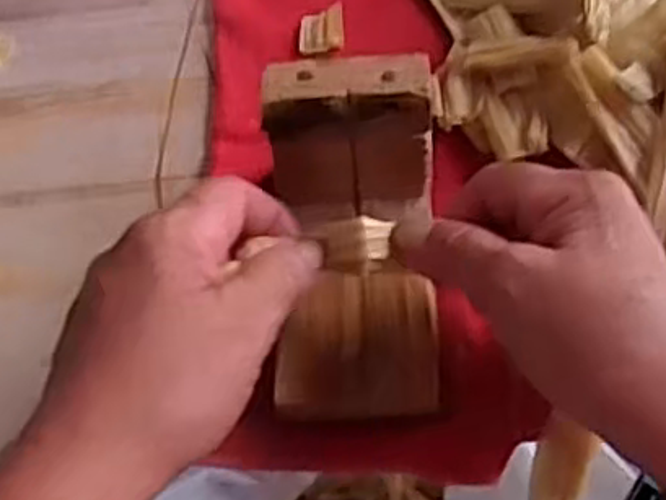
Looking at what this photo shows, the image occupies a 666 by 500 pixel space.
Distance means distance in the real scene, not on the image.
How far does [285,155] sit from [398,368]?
0.090 meters

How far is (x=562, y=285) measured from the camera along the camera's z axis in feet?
1.007

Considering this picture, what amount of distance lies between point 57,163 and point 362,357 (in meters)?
0.177

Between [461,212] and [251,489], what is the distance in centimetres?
26.9

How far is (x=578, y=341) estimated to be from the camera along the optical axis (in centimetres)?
30.2

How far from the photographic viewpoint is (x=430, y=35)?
47.0 centimetres

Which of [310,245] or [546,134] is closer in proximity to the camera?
[310,245]

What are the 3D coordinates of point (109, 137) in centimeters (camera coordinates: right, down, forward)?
(-10.0, -5.0, 46.5)

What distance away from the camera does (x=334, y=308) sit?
0.387 m

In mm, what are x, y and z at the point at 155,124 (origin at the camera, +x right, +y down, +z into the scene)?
(-79, -56, 466)

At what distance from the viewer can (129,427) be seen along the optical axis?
287 mm

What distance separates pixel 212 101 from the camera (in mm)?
466

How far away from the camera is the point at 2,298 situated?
428 millimetres

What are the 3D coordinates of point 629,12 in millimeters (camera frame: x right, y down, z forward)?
(123, -98, 428)

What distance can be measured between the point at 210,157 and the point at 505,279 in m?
0.178

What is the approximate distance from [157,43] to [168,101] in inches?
1.43

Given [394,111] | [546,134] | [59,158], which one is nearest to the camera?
[394,111]

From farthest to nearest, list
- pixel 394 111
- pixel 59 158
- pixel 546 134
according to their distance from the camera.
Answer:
pixel 59 158, pixel 546 134, pixel 394 111

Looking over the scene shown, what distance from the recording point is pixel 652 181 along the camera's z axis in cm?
39.8

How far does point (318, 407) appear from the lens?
368 millimetres

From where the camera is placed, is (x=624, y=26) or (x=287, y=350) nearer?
(x=287, y=350)

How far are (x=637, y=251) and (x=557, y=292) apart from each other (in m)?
0.030

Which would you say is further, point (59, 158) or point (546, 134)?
point (59, 158)
